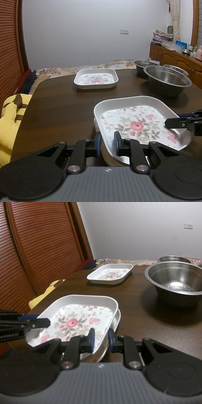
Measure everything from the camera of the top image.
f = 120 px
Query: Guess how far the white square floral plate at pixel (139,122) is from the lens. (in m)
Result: approximately 0.197 metres
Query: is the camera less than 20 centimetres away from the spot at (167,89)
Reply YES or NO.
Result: NO
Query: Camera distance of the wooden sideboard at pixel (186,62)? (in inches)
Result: approximately 49.0 inches
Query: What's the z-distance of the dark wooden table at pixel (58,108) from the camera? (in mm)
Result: approximately 293 millimetres
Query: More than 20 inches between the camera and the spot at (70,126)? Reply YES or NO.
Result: NO
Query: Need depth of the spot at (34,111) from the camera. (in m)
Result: approximately 0.289 metres
